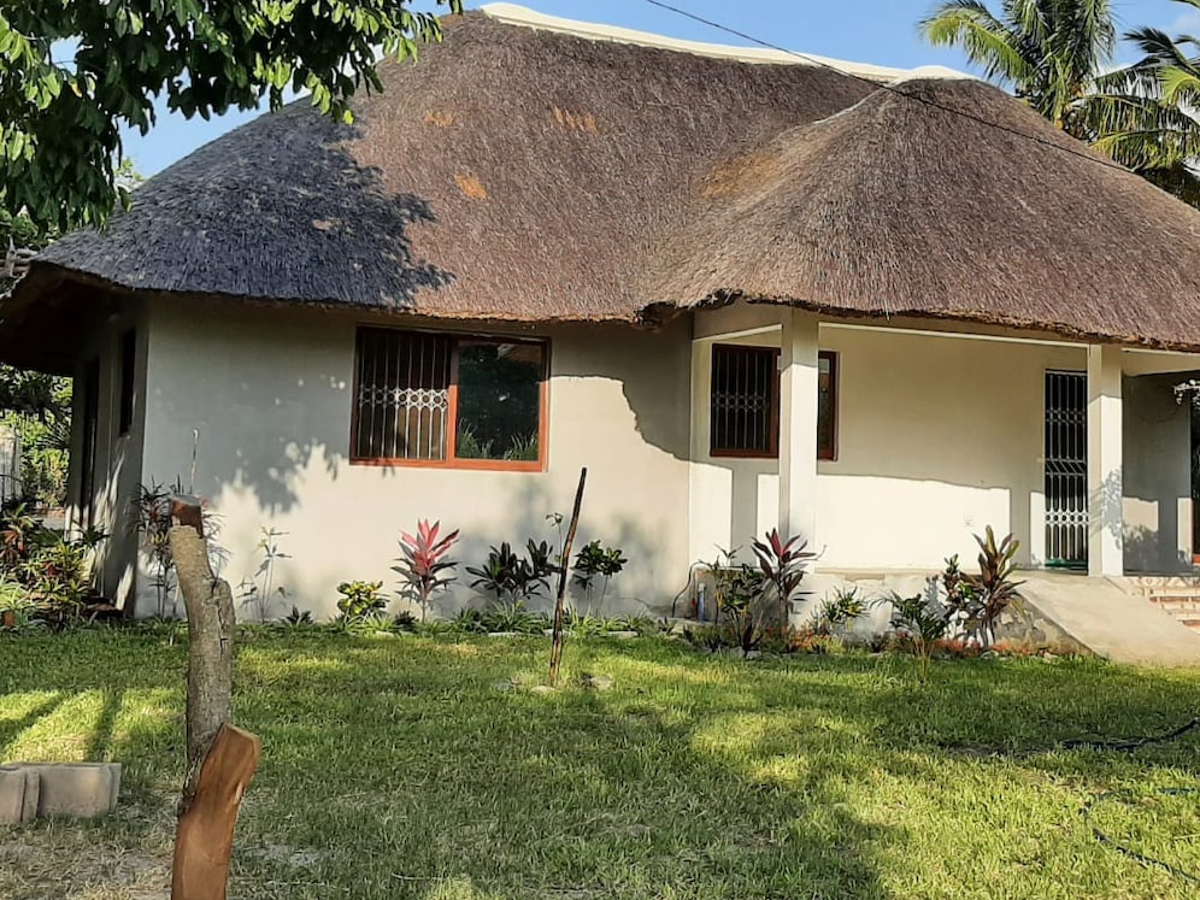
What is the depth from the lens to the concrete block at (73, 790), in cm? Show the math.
Opposite edges: (39, 789), (119, 789)
Real span across the view: about 27.5 cm
Span in pixels = 119 - 39 = 80 px
Focal length: about 1310 px
Distance = focal length * real span / span in pixels = 1310 * 27.5 / 80 = 450.3 cm
